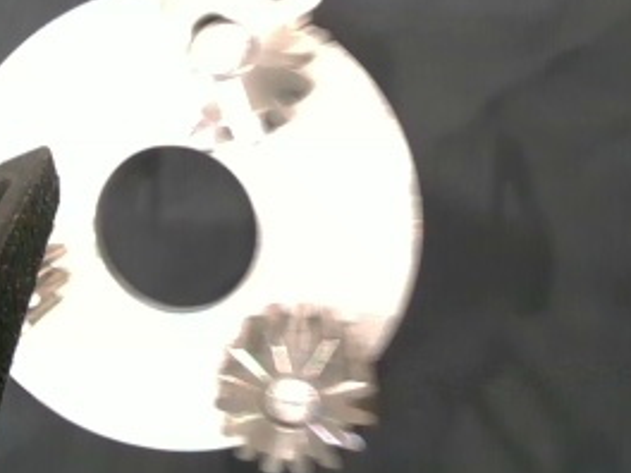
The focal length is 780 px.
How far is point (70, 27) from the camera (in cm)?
22.5
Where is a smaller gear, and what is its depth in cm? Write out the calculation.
Pixel: (299, 385)
Opposite edges: (221, 391), (374, 391)
Size in pixels = 374 - 221 = 153 px
Actual size ≈ 4.4 cm
Depth = focal length × actual size / size in pixels = 780 × 4.4 / 153 = 22.4 cm
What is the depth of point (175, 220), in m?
0.236
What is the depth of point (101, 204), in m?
0.236
